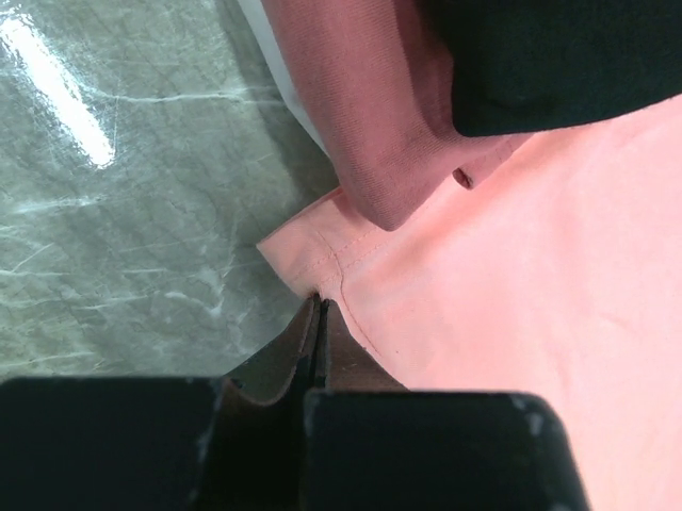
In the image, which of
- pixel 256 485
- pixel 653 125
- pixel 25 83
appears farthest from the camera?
pixel 653 125

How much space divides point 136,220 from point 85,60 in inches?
2.27

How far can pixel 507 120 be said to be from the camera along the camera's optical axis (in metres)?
0.102

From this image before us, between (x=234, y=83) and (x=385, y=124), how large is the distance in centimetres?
7.4

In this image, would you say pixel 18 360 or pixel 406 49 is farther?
pixel 18 360

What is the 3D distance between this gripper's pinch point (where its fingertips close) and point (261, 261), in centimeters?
4.8

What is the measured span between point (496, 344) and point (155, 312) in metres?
0.186

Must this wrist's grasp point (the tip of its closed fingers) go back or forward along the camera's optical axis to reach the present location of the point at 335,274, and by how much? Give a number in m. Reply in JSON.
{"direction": "forward", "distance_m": 0.038}

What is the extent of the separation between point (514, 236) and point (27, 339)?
0.751 feet

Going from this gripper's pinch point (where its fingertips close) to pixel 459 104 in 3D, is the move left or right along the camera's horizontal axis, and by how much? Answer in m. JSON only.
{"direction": "right", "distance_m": 0.037}

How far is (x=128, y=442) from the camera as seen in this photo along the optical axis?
31mm

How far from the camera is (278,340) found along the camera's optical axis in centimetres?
10.3

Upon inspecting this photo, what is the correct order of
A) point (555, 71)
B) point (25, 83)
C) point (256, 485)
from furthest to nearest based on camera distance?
point (25, 83)
point (555, 71)
point (256, 485)

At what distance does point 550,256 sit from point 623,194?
0.055m

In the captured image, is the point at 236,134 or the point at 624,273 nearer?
the point at 236,134

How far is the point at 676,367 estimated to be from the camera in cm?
31.2

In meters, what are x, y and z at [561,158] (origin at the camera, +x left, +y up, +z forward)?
(-0.113, 0.051, 0.212)

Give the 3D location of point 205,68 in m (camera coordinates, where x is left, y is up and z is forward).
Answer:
(0.049, 0.069, 0.151)

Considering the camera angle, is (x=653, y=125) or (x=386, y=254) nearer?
(x=386, y=254)

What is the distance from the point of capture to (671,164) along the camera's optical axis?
0.776 feet

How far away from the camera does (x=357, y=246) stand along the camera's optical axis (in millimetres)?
187

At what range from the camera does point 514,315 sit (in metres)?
0.240

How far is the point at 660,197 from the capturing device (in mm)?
243

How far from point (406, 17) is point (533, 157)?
131 millimetres

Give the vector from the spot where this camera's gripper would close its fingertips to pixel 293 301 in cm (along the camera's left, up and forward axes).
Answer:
(1.6, -0.3, 4.7)

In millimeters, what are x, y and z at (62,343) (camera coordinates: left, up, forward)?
(115, -35, 171)

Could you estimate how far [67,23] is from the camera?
13.5 centimetres
